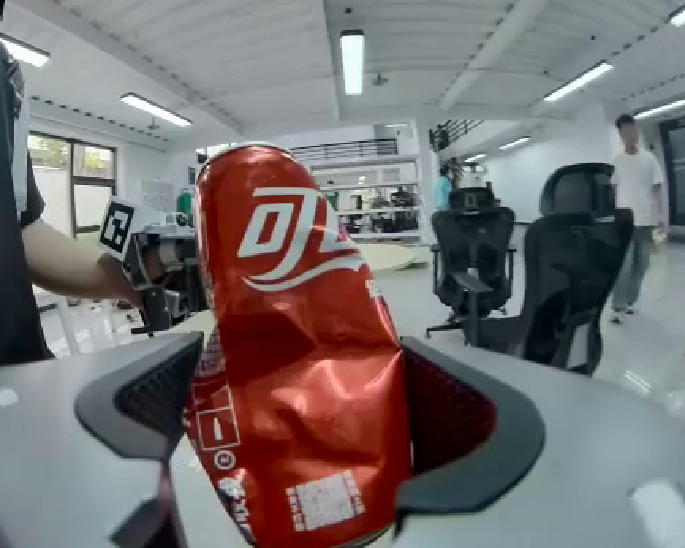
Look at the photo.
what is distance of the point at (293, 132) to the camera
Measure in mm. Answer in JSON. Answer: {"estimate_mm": 3735}
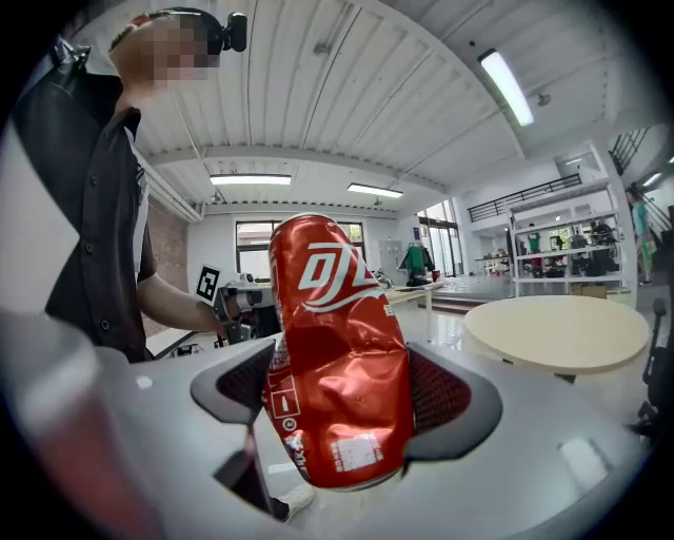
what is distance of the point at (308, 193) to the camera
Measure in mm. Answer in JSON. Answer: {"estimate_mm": 3228}
